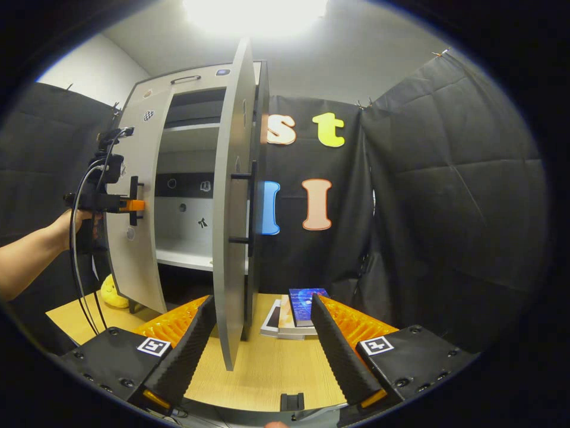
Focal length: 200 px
> Give me the range from the camera to the surface at x=295, y=198. Answer in a sentence.
The surface at x=295, y=198 has a depth from the camera of 92.0 cm.
> Say whether the surface at x=162, y=87 sits closer to the lens than the surface at x=393, y=298 does. Answer yes or no.
yes
> If I'm looking through this camera, how far away is the surface at x=403, y=321? Answer in a sentence.
Along the camera's viewing axis, the surface at x=403, y=321 is 58.2 cm out.
> Judging from the image, how far is the surface at x=162, y=87 from the surface at x=363, y=198? Answer in a sentence.
Measured in 3D, the distance from the surface at x=162, y=87 to the surface at x=363, y=198 is 99.2 cm.
> In terms of depth, which comes first from the camera: the surface at x=290, y=210 or the surface at x=313, y=359? Answer in a sentence.
Comparing how far the surface at x=290, y=210 and the surface at x=313, y=359 are from the camera, the nearer is the surface at x=313, y=359.
> At what distance from the camera does the surface at x=363, y=198 appear? Answer in a sentence.
The camera sees the surface at x=363, y=198 at a depth of 89.3 cm.
> Can you estimate how far the surface at x=290, y=210 is from the surface at x=393, y=298? Answer in a sentence.
Measured in 3D, the distance from the surface at x=393, y=298 to the surface at x=290, y=210 is 70.1 cm.
